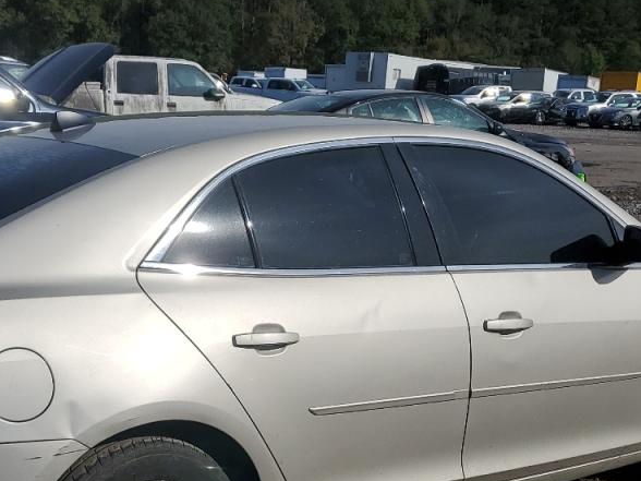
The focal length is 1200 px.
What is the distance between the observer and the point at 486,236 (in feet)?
14.3

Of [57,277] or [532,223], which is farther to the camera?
[532,223]

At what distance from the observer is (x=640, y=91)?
266 ft

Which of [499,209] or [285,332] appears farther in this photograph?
[499,209]

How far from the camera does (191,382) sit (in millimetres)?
3288

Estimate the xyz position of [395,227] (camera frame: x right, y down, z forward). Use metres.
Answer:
(0.25, -0.04, 4.08)

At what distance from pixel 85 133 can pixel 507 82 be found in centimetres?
6581

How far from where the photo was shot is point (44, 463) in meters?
3.00

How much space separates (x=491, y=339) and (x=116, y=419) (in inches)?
59.2

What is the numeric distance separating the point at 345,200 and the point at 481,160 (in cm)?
71

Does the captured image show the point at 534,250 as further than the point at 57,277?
Yes

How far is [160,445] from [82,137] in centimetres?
128

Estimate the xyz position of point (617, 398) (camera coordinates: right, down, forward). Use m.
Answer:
(1.11, 0.60, 4.62)

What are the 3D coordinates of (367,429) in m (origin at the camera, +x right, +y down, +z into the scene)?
(0.15, 0.59, 3.78)

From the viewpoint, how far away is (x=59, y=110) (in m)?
10.4

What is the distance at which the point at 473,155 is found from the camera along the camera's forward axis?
14.7 feet

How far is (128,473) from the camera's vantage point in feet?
10.3

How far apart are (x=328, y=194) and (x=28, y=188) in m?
0.99

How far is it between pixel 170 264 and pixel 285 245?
17.7 inches

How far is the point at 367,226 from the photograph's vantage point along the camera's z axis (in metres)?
4.01

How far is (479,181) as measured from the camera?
14.6 feet
